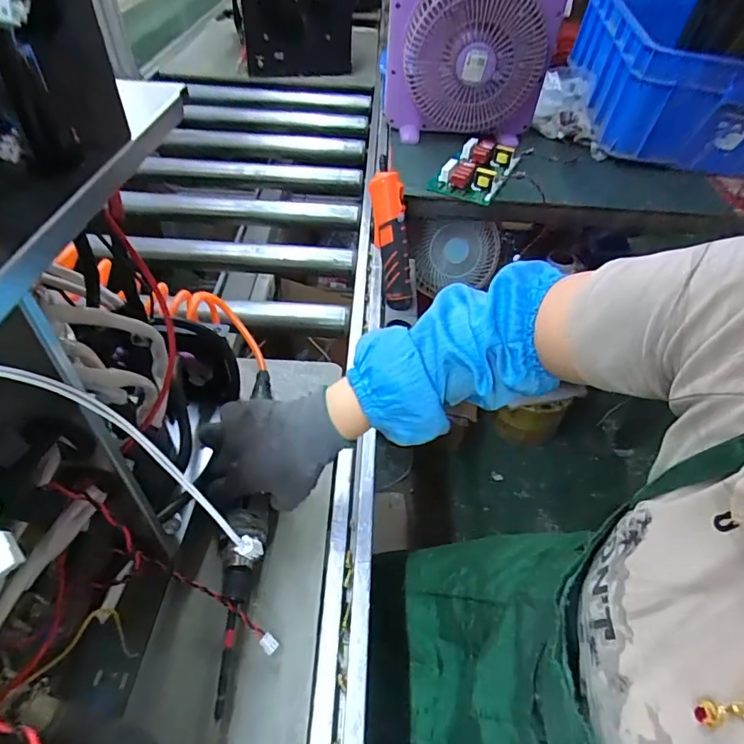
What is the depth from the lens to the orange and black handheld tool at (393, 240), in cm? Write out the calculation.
Edges: (384, 170), (396, 310)
Real size parallel to the image plane ≈ 20.4 cm
Size in pixels = √((396 − 384)² + (310 − 170)²) = 141 px
Focal length ≈ 490 px
Depth = focal length × real size / size in pixels = 490 × 20.4 / 141 = 70.9 cm
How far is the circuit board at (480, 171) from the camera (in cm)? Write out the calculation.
Edges: (430, 189), (520, 157)
Real size parallel to the image plane ≈ 18.0 cm
Size in pixels = √((520 − 430)² + (189 − 157)²) = 96 px
Depth = focal length × real size / size in pixels = 490 × 18.0 / 96 = 91.9 cm
